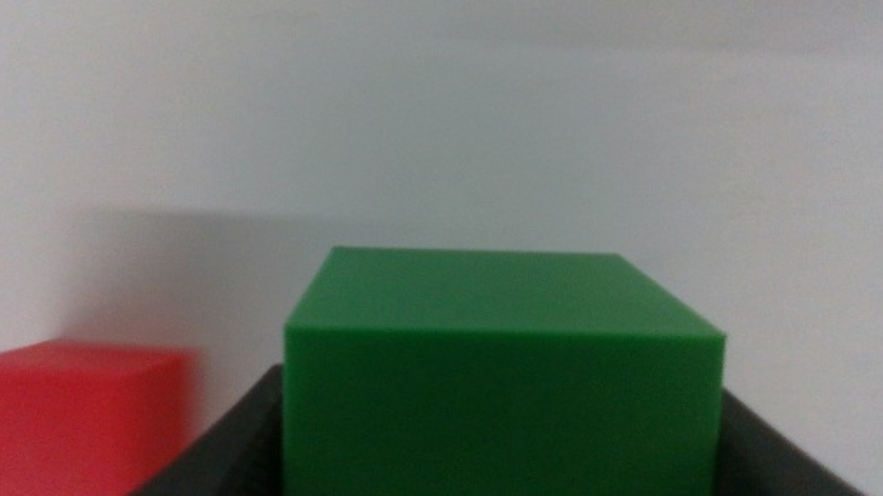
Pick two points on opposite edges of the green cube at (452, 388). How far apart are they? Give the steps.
Physical size ≈ 5.9 cm
Opposite edges: (284, 388), (720, 388)
Size in the image = 720 − 284 = 436 px
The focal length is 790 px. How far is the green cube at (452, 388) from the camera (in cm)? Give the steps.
Distance = focal length × physical size ÷ size in the image = 790 × 5.9 ÷ 436 = 10.7 cm
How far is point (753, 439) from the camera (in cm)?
9.3
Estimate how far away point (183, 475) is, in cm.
8.4
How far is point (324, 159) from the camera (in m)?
0.258
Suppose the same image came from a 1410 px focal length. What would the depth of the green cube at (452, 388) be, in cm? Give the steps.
Distance = focal length × physical size ÷ size in the image = 1410 × 5.9 ÷ 436 = 19.1 cm
